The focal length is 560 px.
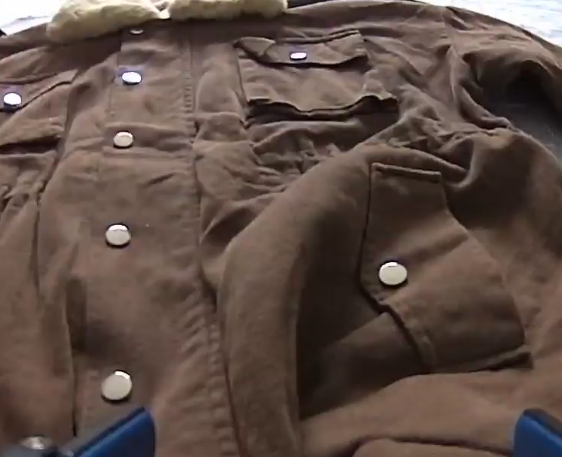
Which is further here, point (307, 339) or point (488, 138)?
point (488, 138)

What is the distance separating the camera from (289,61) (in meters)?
0.509

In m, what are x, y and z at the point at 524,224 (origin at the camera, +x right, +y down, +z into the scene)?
(0.149, -0.005, 0.327)

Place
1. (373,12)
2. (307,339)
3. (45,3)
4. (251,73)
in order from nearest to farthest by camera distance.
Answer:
(307,339) → (251,73) → (373,12) → (45,3)

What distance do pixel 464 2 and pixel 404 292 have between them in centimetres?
58.2

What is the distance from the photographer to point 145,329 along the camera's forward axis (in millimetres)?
276

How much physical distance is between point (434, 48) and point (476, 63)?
7.2 centimetres

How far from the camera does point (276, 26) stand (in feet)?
1.862

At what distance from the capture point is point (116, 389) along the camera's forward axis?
247 millimetres

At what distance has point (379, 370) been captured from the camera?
24.5 cm

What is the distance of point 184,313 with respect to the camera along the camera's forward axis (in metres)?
0.288

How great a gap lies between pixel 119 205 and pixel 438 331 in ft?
0.702

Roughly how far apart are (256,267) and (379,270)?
7.5 centimetres

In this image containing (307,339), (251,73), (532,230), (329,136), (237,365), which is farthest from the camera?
(251,73)

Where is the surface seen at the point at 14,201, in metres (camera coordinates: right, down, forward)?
(-0.181, -0.022, 0.357)

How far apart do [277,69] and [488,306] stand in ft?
1.055

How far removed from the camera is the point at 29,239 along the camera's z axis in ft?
1.066

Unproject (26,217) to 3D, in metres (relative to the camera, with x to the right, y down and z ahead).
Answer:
(-0.163, -0.010, 0.340)

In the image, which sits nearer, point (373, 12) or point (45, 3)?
point (373, 12)

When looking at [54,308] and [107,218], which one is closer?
[54,308]

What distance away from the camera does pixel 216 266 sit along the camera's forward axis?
298mm

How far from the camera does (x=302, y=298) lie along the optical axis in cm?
24.9

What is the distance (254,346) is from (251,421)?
0.099 ft
